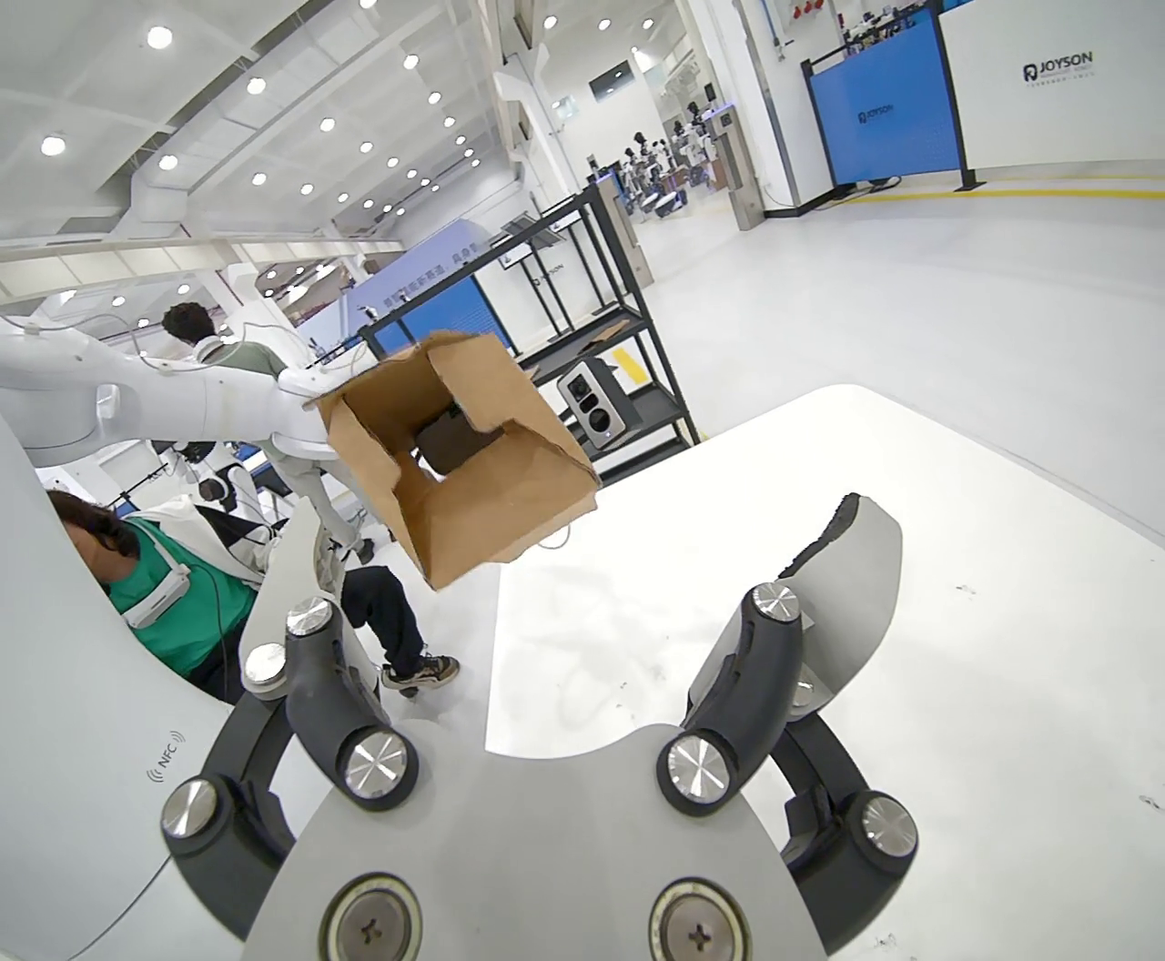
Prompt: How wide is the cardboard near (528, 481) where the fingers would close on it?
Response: 7.9 cm

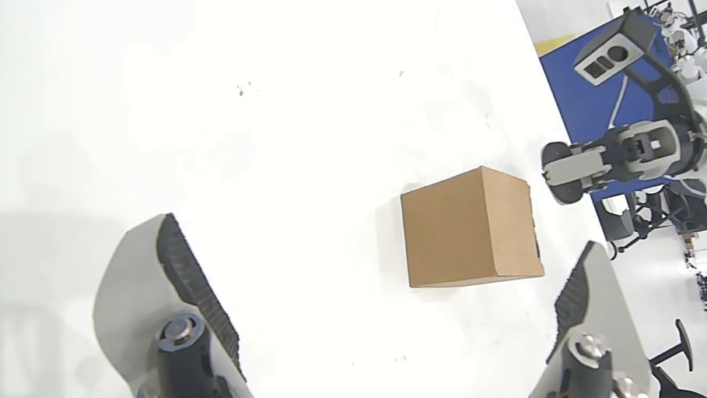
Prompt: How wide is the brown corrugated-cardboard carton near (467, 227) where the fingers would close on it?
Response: 10.3 cm

